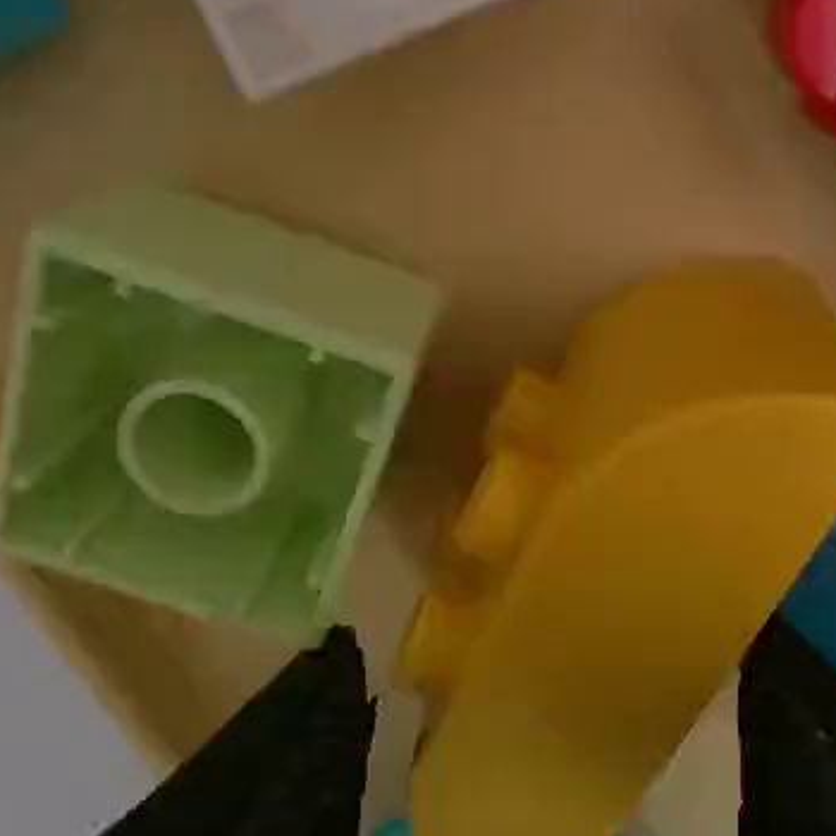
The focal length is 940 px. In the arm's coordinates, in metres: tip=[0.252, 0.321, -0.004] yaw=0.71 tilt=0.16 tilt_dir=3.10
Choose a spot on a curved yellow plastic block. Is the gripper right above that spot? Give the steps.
Curved yellow plastic block: at (648, 636)
Going straight down, the gripper lands at: (553, 670)
Gap right in the image ~ 0.009 m
Gap up in the image ~ 0.015 m
Image right, in the arm's axes = (cos(yaw), sin(yaw)) = (cos(0.71), sin(0.71)) = (0.758, 0.652)
Image up, in the arm's axes = (-sin(yaw), cos(yaw)) = (-0.652, 0.758)
Move = gap right * image right + gap up * image up = 0.009 * (0.758, 0.652) + 0.015 * (-0.652, 0.758) = (-0.003, 0.017) m
Target = tip + move = (0.252, 0.321) + (-0.003, 0.017) = (0.249, 0.338) m
Distance to move = sqrt((-0.003)**2 + 0.017**2) = 0.017 m
Lined up (within 0.02 m)? 0.017 < 0.02, so yes
